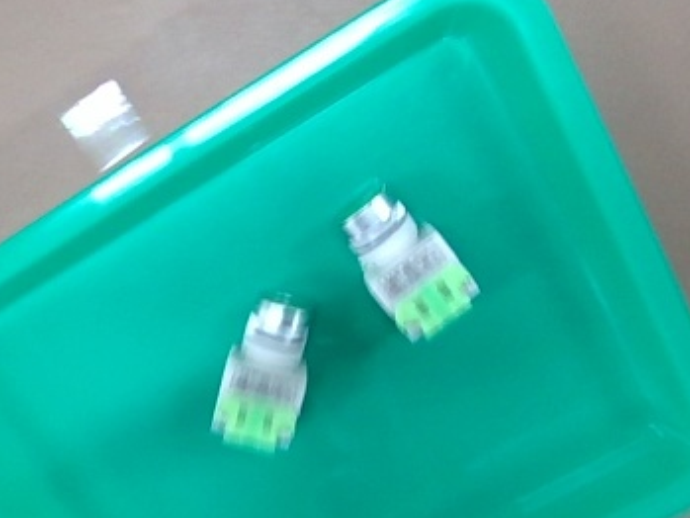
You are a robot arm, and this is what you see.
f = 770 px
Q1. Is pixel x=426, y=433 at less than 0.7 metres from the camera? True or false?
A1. True.

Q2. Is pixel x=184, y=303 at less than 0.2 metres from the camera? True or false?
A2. False.

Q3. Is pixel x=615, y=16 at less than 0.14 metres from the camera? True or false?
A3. False.

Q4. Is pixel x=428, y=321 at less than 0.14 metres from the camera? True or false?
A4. False.

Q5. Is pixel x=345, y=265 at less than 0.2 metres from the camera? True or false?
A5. False.

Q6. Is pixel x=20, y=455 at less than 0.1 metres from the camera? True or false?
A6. False.

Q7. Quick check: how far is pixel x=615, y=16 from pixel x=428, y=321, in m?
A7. Approximately 0.152 metres.

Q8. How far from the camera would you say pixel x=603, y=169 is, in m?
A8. Approximately 0.334 metres.

